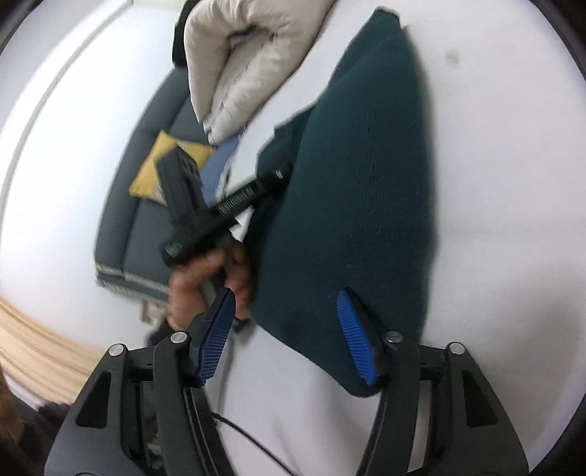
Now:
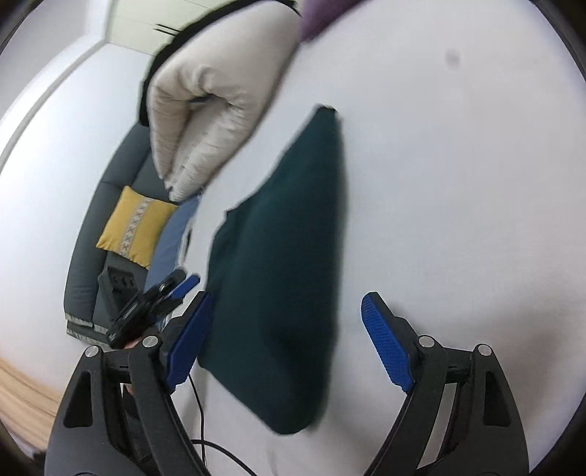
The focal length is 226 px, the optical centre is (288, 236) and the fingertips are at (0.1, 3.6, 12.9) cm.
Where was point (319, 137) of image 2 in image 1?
[386, 30]
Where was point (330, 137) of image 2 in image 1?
[398, 32]
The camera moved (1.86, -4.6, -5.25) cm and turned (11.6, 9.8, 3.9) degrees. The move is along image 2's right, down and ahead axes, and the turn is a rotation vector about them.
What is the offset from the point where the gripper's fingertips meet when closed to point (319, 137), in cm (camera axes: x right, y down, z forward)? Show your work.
Match in image 1: (386, 30)
Lens distortion: too large to triangulate
Depth by eye ≈ 22.5 cm
Right of the camera ≈ 3.3 cm
Down from the camera ≈ -10.6 cm
Offset = (right, down, depth) − fingertips = (3.3, -10.6, 22.5) − (0.1, 3.6, 12.9) = (3.2, -14.2, 9.6) cm
Between the fingers? no
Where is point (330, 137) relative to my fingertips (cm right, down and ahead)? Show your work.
Match in image 1: (398, 32)
Lens distortion: too large to triangulate
Depth by eye ≈ 22.4 cm
Right of the camera ≈ 4.5 cm
Down from the camera ≈ -10.7 cm
Offset = (right, down, depth) − fingertips = (4.5, -10.7, 22.4) − (0.1, 3.6, 12.9) = (4.4, -14.3, 9.5) cm
Between the fingers? no
